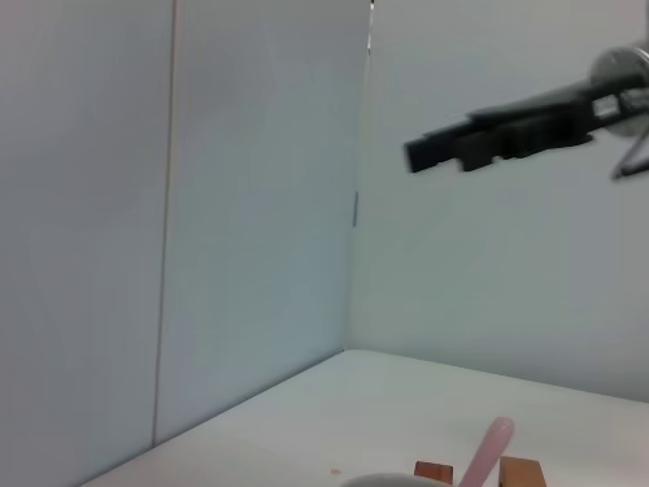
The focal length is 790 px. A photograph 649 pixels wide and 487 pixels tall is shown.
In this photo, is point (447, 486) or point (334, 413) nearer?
point (447, 486)

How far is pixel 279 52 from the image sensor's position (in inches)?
30.82

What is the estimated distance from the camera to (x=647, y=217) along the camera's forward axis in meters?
0.905

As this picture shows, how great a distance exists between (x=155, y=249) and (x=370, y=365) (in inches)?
15.71

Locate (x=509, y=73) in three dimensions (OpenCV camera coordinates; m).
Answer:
(0.216, -0.199, 0.937)

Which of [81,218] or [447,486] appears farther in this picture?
[81,218]

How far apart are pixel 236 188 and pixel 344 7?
0.295 meters

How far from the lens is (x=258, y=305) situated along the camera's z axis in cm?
80.6

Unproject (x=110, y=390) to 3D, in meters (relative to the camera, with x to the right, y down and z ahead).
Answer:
(-0.164, 0.113, 0.607)

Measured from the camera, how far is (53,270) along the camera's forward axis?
0.537m

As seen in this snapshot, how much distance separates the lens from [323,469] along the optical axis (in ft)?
2.128

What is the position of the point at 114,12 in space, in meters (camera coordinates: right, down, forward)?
(-0.148, -0.163, 0.562)

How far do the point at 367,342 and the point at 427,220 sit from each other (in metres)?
0.178

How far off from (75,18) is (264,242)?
327 millimetres

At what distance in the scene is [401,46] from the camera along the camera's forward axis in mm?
977

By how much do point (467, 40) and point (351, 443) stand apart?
50.6 cm

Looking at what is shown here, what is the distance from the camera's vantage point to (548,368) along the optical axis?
0.953m

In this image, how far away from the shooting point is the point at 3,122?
48.4cm

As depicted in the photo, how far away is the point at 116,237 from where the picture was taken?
1.939ft

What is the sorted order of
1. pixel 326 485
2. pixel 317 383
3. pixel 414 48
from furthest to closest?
1. pixel 414 48
2. pixel 317 383
3. pixel 326 485

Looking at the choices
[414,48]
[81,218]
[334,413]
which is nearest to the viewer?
[81,218]

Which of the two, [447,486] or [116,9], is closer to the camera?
[447,486]

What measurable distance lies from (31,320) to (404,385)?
18.84 inches
